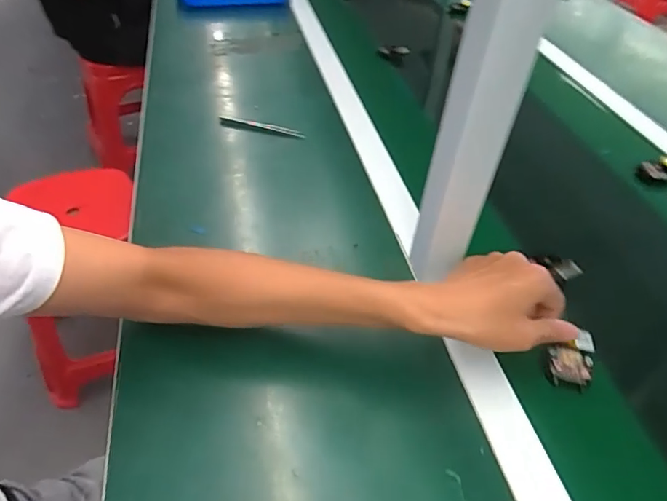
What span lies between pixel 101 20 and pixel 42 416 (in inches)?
40.70

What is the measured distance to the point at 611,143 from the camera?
0.769 meters

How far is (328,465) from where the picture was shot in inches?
15.15

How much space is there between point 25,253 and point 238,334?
0.700 ft

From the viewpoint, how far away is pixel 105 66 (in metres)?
1.428

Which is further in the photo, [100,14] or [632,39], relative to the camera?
[100,14]

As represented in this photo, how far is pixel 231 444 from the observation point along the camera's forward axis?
38.7cm

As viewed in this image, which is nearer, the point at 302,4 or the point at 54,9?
the point at 302,4

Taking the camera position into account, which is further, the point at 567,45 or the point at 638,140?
the point at 567,45

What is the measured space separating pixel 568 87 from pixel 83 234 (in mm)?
738

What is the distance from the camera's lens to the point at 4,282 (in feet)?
0.936

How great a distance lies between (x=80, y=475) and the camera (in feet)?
1.871

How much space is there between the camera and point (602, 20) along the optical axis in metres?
1.089

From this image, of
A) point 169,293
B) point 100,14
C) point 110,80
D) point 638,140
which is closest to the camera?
point 169,293

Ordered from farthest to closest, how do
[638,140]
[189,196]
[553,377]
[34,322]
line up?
[34,322]
[638,140]
[189,196]
[553,377]

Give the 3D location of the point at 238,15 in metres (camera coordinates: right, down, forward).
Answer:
(-0.197, -0.487, 1.014)

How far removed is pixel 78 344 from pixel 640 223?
3.409ft

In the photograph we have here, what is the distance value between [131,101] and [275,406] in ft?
4.646

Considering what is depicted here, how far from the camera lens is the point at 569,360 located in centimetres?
46.0

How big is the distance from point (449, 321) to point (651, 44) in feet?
3.146

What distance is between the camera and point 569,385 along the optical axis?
445mm

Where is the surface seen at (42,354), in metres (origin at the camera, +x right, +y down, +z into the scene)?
(-0.640, 0.228, 1.050)

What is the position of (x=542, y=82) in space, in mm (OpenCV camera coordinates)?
(334, -269, 811)
